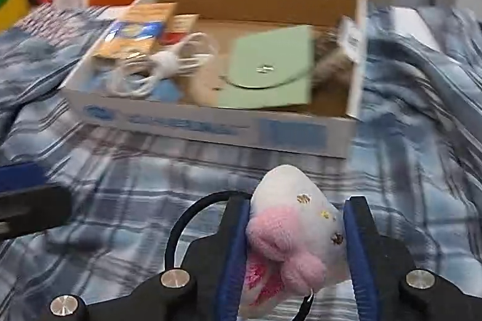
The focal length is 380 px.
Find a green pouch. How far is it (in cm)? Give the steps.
Pixel: (271, 64)
Edges: (228, 68), (313, 66)
Size in the image = sqrt((313 - 228)**2 + (68 - 66)**2) = 85 px
Physical size ~ 7.0 cm
Depth = focal length * physical size / size in the image = 380 * 7.0 / 85 = 31.3 cm
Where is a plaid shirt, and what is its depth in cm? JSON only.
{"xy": [458, 165], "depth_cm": 24.9}
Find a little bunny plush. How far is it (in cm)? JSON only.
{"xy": [295, 231], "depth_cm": 10.7}
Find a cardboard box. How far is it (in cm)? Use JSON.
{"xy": [319, 128], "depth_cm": 24.8}
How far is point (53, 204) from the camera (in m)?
0.129
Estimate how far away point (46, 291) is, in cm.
17.3
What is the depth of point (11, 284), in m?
0.177
